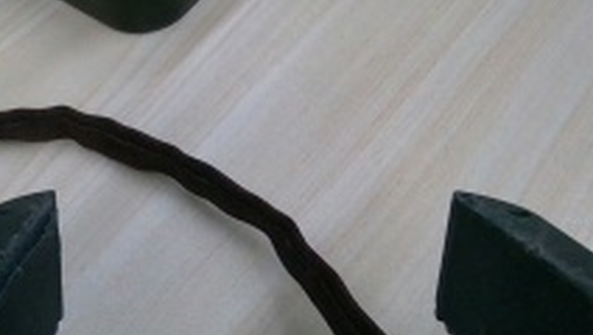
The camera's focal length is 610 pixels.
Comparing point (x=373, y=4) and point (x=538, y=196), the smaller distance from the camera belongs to point (x=538, y=196).
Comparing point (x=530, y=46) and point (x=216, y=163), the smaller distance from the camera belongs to point (x=216, y=163).
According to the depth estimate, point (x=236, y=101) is 189 mm from the camera.
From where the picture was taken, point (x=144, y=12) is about 191 mm away.
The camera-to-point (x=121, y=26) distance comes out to 197 mm.
